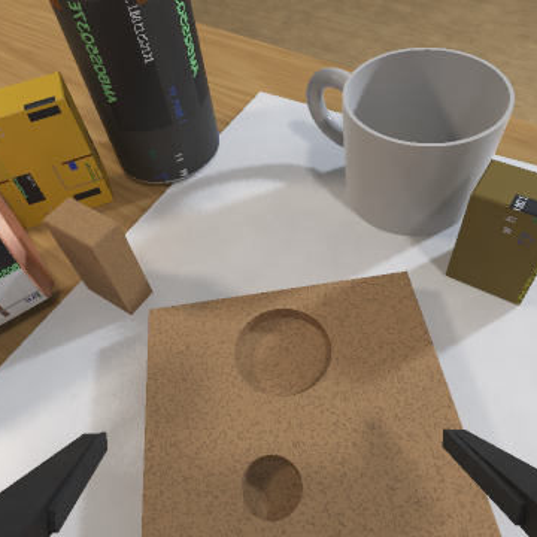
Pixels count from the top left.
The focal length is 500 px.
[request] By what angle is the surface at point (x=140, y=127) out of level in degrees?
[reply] 90°
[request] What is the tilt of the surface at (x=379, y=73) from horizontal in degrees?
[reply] 88°
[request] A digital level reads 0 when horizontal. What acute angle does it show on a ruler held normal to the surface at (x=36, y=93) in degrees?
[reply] 90°
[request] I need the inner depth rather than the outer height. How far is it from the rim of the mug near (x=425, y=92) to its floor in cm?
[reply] 5.6 centimetres
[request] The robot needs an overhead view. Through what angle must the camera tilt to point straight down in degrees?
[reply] 37°
